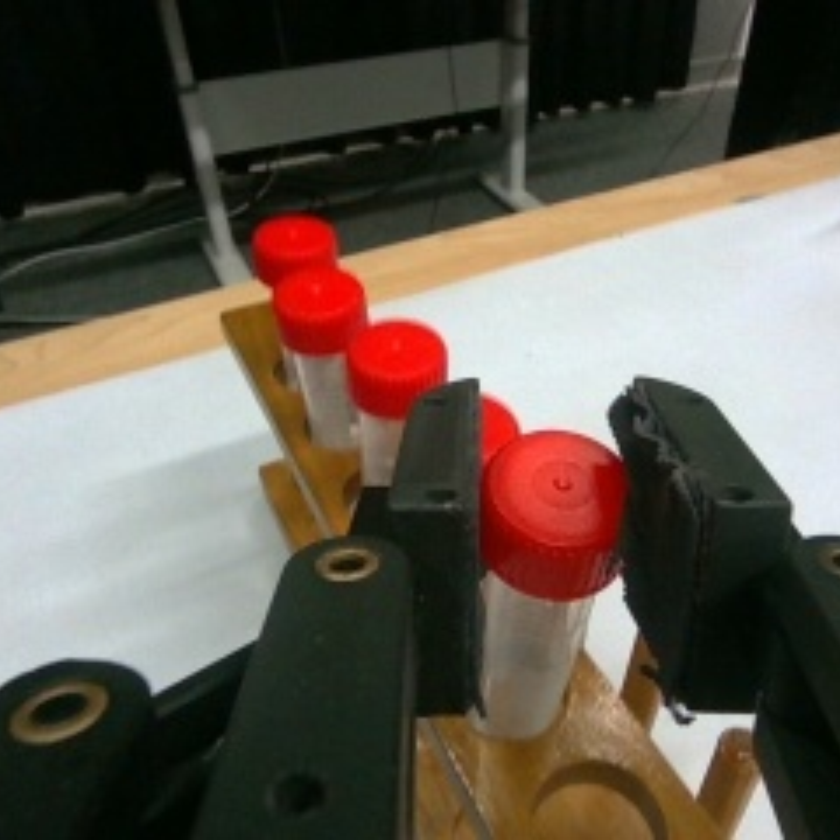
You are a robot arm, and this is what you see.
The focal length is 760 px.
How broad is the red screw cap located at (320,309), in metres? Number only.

0.02

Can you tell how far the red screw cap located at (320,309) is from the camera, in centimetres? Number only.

16

